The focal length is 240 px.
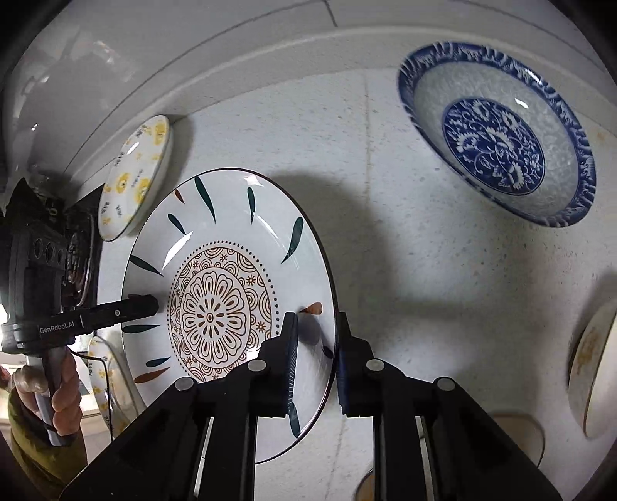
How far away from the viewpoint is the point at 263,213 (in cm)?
15.3

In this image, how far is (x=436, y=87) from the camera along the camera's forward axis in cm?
13.9

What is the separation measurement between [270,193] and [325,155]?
0.265ft

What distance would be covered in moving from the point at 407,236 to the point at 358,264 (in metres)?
0.041

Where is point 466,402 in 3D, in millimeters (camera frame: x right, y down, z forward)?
(50, 46, 53)

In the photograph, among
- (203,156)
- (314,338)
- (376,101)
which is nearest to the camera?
(314,338)

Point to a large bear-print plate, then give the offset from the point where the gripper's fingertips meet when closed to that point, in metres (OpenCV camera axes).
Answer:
[135,177], offset (-0.270, -0.161, 0.147)

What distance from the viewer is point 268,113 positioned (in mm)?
225

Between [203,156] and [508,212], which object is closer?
[508,212]

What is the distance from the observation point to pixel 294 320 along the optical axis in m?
0.118

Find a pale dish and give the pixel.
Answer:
[594,365]

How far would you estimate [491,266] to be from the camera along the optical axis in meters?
0.134

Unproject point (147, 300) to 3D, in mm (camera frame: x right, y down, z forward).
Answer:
(-146, 37, 175)

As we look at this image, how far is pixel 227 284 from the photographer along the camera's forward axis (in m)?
0.165

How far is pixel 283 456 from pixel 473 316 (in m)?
0.200

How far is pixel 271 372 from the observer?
3.03 inches

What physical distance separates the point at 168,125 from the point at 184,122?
0.174 feet

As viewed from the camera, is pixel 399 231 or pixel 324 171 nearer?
pixel 399 231

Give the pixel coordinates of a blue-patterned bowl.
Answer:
[497,135]

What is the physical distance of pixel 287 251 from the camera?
0.146 meters
